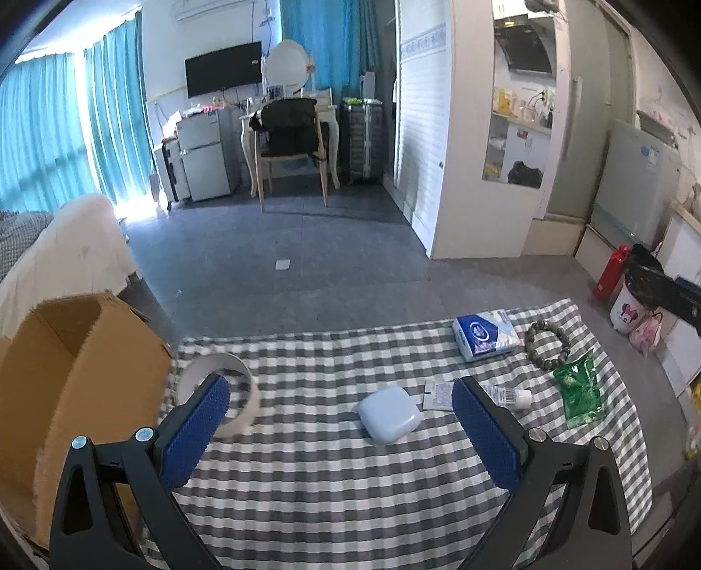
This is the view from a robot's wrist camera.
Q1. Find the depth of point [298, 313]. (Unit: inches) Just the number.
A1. 41

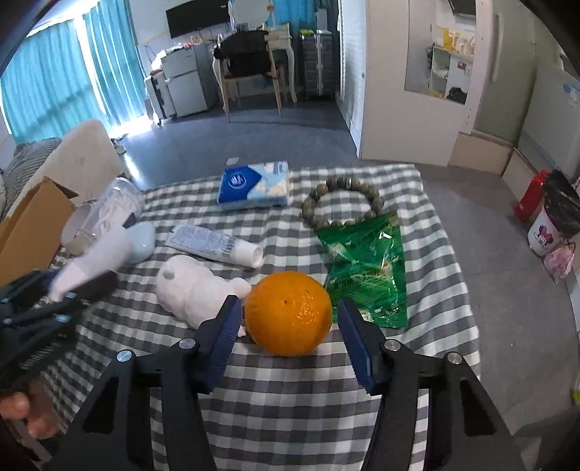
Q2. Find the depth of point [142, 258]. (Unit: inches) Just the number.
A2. 8

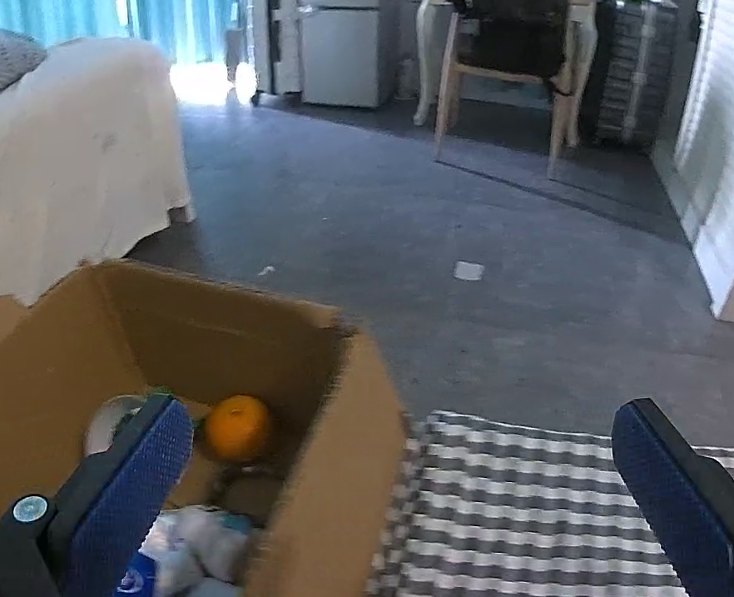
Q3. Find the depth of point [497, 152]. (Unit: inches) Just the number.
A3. 79

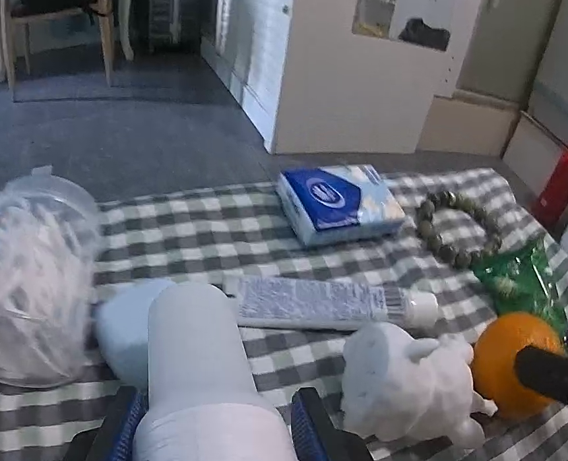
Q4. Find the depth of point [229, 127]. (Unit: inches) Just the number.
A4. 57

